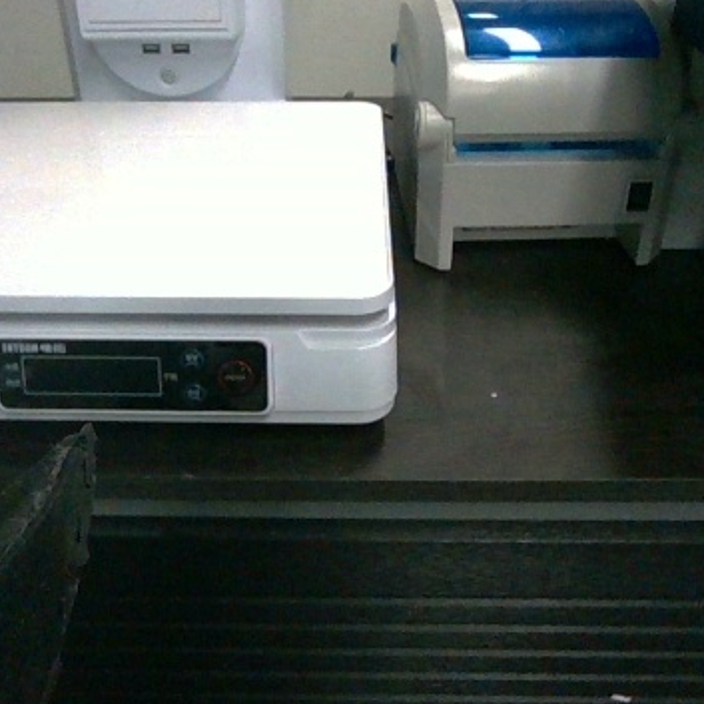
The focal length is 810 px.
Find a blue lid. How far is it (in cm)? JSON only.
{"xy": [513, 32], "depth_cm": 50.7}
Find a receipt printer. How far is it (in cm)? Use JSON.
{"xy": [535, 88], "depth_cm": 50.0}
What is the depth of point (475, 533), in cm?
40.9
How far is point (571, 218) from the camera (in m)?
0.55
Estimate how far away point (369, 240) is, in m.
0.42
